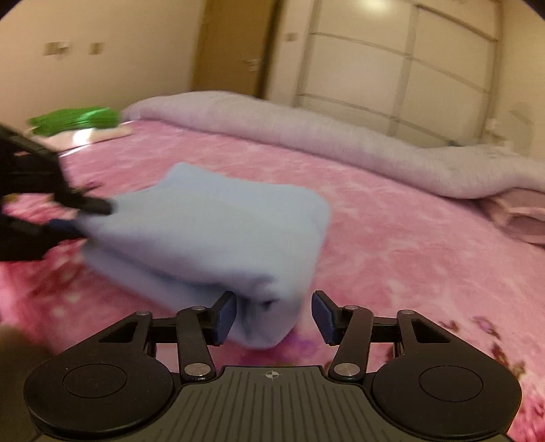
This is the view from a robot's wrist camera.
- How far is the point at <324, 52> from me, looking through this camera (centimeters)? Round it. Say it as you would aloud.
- One hundred eighty-seven centimetres.
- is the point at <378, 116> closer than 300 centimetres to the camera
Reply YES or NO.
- YES.
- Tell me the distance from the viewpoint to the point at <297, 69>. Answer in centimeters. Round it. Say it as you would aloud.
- Two hundred one centimetres.
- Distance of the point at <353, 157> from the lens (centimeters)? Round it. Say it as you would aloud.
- Eighty-one centimetres.
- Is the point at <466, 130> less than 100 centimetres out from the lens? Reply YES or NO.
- NO.
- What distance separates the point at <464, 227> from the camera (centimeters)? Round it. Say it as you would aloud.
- Fifty-five centimetres.
